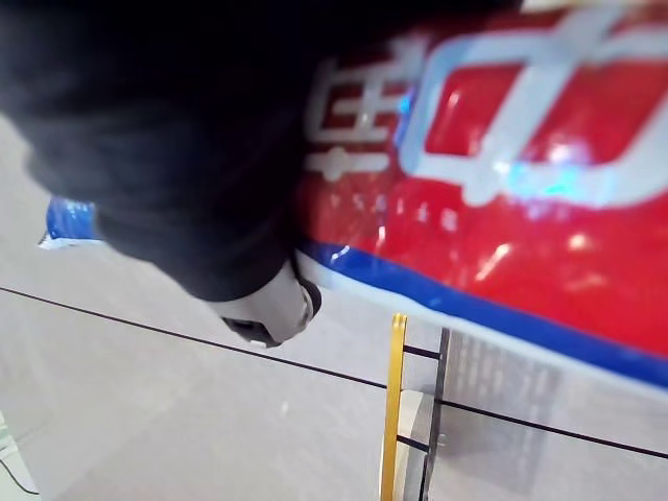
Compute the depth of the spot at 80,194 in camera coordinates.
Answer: 6.4 centimeters
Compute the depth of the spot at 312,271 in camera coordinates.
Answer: 8.2 centimeters
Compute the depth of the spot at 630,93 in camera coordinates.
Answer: 3.8 centimeters
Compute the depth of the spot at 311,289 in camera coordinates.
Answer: 9.9 centimeters
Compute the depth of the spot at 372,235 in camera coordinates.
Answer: 6.6 centimeters
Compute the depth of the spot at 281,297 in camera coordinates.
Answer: 9.0 centimeters
